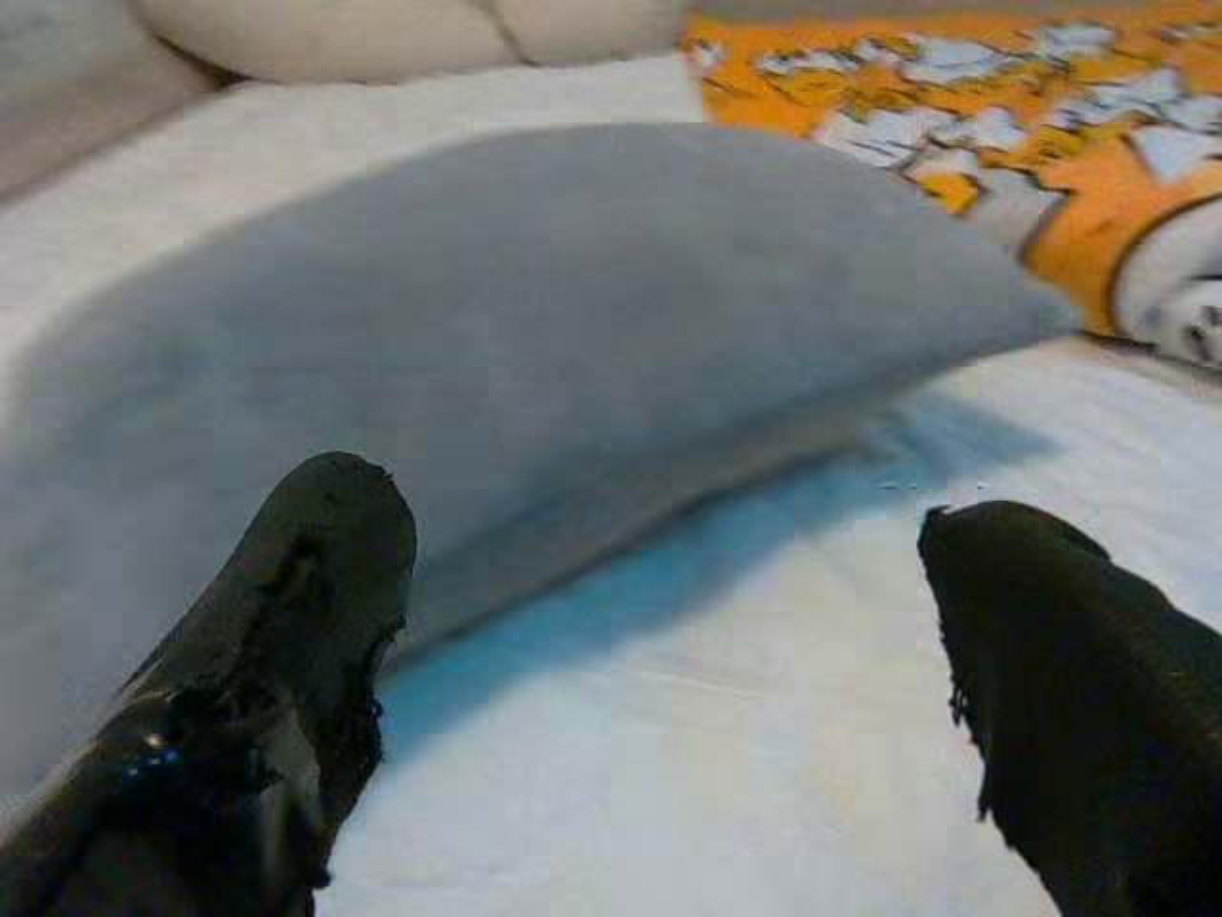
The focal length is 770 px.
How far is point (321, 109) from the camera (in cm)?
96.3
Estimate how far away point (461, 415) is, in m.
0.227
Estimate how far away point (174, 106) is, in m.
1.015
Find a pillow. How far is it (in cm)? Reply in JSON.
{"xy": [579, 333], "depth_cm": 24.3}
